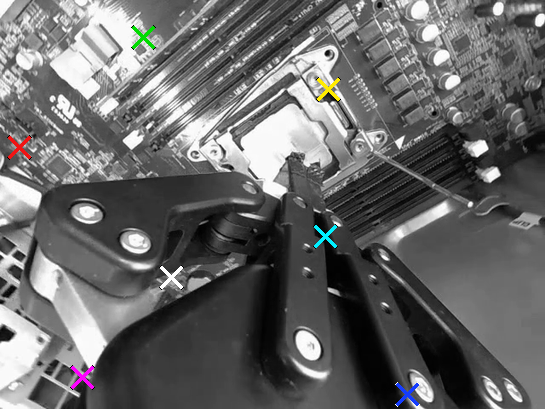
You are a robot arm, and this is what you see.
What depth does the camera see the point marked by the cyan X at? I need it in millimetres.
115 mm
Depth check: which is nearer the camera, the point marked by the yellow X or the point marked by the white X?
the point marked by the yellow X
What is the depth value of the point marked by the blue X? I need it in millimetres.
61 mm
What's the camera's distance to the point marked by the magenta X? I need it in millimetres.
236 mm
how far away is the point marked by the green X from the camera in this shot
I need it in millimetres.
171 mm
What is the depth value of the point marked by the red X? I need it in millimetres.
202 mm
